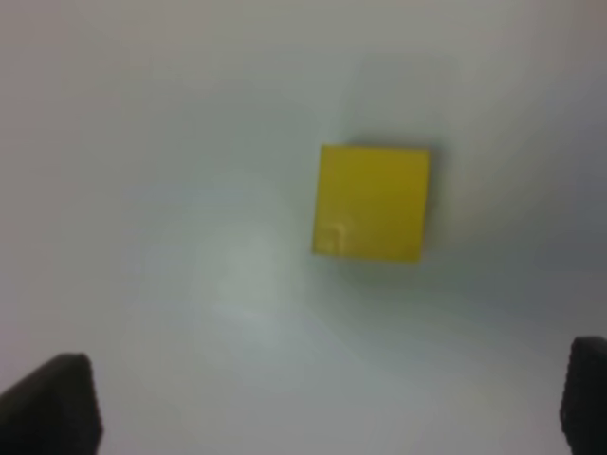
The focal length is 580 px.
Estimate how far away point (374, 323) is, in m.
0.24
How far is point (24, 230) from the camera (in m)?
0.27
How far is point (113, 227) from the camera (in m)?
0.26
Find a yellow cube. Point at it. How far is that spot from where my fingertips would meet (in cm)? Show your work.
Where the fingertips would meet: at (317, 372), depth ~ 12.0 cm
Yellow cube: at (372, 189), depth ~ 20.9 cm
Ahead = object depth - fingertip depth = 20.9 - 12.0 = 8.9 cm
Right of the fingertips ~ 2.2 cm
Down from the fingertips ~ -4.4 cm
Straight-line distance = sqrt(ahead**2 + right**2 + down**2) = sqrt(8.9**2 + 2.2**2 + (-4.4)**2) = 10.2 cm
